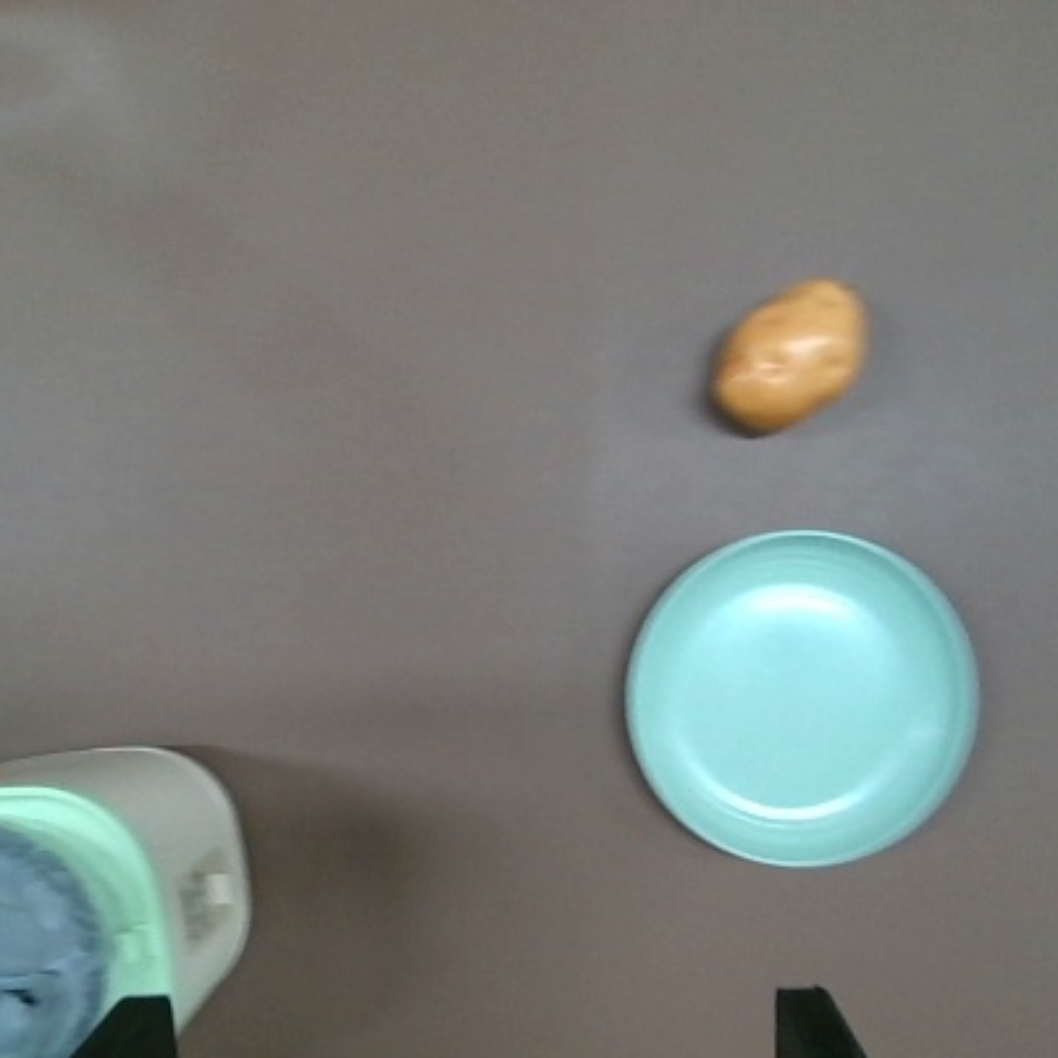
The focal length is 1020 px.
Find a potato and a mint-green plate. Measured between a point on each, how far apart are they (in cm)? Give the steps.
Potato: pixel (791, 355), depth ~ 54.9 cm
Mint-green plate: pixel (804, 668), depth ~ 60.5 cm
Difference in the image plane ~ 17.3 cm
Depth difference = 60.5 - 54.9 = 5.6 cm
Distance = sqrt(difference in the image plane**2 + depth difference**2) = sqrt(17.3**2 + 5.6**2) = 18.2 cm
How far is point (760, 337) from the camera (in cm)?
55.4
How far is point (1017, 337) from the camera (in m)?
0.594
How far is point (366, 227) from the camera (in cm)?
60.7
